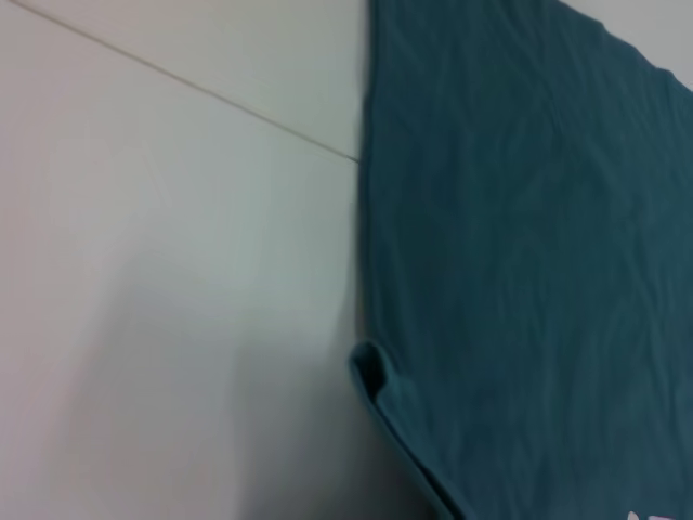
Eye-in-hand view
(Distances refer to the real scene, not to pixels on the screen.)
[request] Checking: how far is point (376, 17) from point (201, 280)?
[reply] Approximately 23.4 cm.
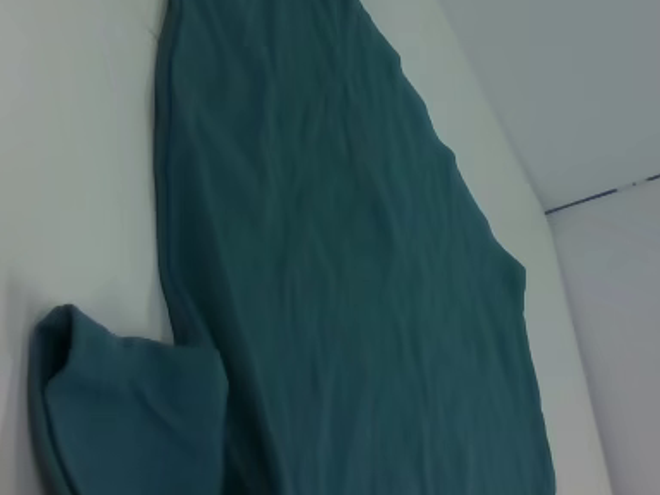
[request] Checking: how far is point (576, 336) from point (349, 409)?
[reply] Approximately 76.6 cm.
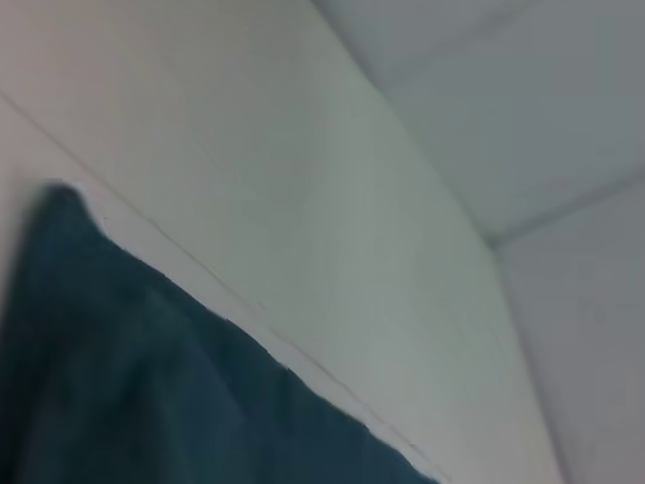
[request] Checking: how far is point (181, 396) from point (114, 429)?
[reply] Approximately 4.9 cm.
